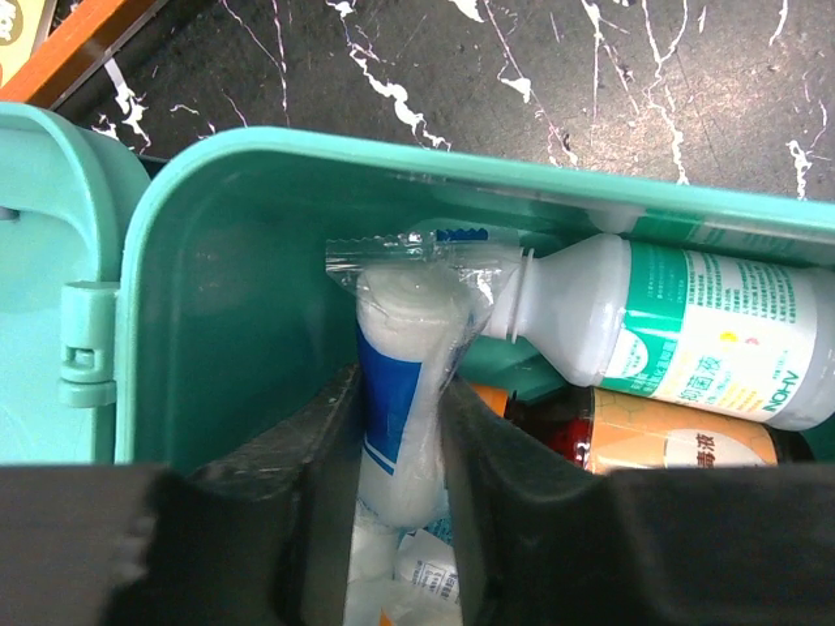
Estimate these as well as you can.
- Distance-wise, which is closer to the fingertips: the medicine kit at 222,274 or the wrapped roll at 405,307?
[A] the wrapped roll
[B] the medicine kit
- [A]
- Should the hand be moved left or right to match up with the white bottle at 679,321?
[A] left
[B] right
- [B]
